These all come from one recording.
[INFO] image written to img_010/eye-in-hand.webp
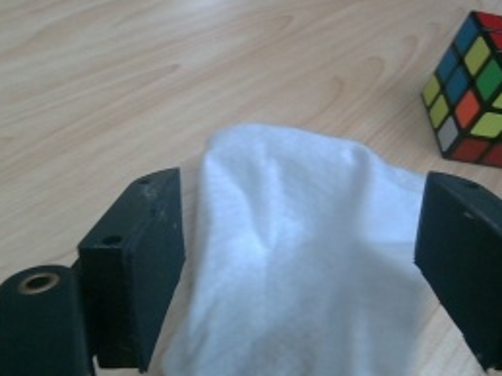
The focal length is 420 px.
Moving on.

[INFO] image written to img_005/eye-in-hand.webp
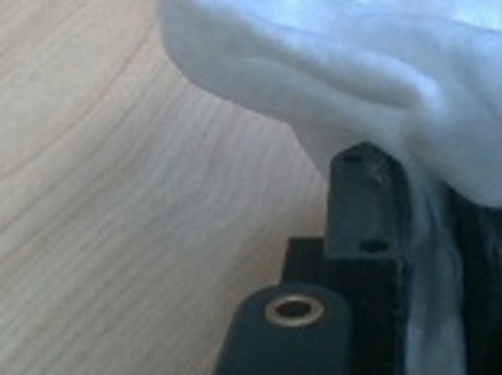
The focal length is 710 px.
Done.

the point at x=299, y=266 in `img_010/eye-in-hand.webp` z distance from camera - 16.2 centimetres
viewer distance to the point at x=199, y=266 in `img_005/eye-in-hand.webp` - 14.9 centimetres
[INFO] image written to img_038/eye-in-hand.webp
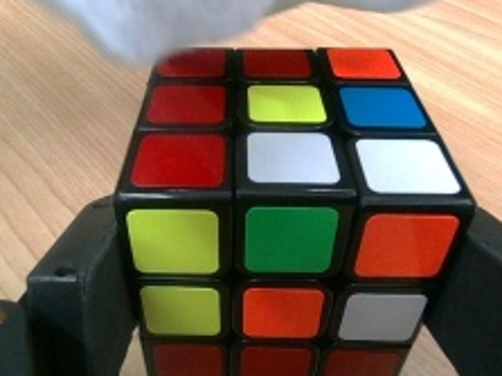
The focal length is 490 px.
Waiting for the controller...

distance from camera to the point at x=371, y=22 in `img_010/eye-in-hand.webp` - 29.9 centimetres
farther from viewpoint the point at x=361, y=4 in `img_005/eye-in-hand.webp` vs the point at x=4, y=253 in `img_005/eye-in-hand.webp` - The point at x=4, y=253 in `img_005/eye-in-hand.webp`
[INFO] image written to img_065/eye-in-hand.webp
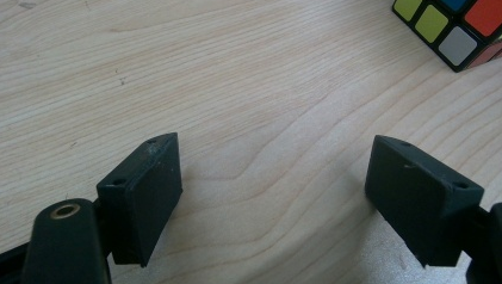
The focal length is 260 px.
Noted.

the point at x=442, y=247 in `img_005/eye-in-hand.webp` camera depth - 9.4 centimetres
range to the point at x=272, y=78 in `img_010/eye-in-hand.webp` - 23.8 centimetres
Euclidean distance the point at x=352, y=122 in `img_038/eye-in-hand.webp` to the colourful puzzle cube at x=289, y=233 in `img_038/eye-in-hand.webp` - 2.3 centimetres
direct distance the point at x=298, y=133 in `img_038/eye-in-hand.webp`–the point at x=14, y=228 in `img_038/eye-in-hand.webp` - 12.2 centimetres
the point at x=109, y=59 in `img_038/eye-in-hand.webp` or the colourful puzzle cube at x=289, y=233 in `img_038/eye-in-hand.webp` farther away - The point at x=109, y=59 in `img_038/eye-in-hand.webp`
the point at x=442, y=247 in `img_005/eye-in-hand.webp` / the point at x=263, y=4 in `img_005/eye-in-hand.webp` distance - 4.1 centimetres
